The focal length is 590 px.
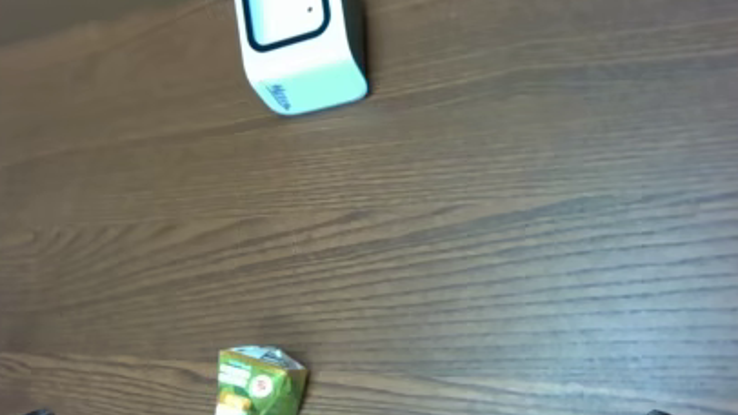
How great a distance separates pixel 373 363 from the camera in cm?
40.9

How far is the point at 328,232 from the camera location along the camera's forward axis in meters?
0.459

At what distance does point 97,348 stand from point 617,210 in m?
0.438

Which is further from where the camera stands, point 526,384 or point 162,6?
point 162,6

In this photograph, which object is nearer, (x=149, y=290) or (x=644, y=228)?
(x=644, y=228)

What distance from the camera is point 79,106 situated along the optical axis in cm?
63.0

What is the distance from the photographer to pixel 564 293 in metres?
0.378

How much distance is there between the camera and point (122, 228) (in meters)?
0.545

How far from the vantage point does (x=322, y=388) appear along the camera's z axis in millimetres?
417

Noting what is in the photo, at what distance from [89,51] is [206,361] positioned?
1.307 feet

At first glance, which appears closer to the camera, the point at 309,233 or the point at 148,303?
the point at 309,233

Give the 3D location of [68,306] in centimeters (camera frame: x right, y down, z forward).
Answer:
(-28.3, 9.3, 53.8)

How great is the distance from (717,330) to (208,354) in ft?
1.159

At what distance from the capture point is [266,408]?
0.379m

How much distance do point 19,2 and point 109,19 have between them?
0.431 feet

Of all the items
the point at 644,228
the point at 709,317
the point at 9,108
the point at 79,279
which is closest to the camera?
the point at 709,317

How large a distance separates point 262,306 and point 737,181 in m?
0.334

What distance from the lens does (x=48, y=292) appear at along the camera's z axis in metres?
0.555

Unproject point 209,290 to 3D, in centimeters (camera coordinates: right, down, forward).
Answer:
(-13.2, 6.9, 48.3)

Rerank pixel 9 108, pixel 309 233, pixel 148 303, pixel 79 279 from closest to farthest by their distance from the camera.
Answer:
pixel 309 233
pixel 148 303
pixel 79 279
pixel 9 108

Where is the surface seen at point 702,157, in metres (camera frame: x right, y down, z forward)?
(0.207, -0.031, 0.374)

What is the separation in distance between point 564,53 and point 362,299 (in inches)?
9.01

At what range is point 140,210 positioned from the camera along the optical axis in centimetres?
54.4
